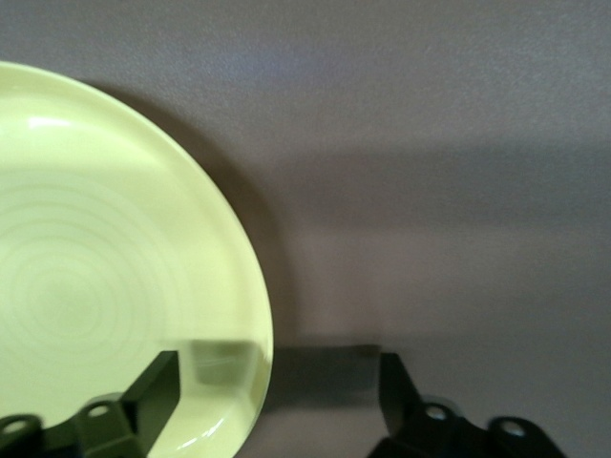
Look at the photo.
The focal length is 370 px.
Query: My hand camera: how far up or down to the yellow plate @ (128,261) from my aim?
Result: Up by 1.9 inches
Query: Looking at the image, how far left or right of the fingertips is the yellow plate?
Result: Left by 2.3 inches
